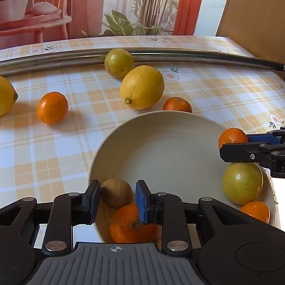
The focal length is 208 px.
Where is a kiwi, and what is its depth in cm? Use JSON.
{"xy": [116, 193], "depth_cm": 14.8}
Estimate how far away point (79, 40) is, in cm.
42.2
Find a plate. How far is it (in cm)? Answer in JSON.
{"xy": [165, 148], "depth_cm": 23.2}
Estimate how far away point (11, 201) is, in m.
0.177
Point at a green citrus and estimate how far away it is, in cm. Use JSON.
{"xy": [118, 62], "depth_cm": 29.7}
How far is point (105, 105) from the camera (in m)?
0.279
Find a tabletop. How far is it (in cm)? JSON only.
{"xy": [10, 159], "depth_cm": 20.7}
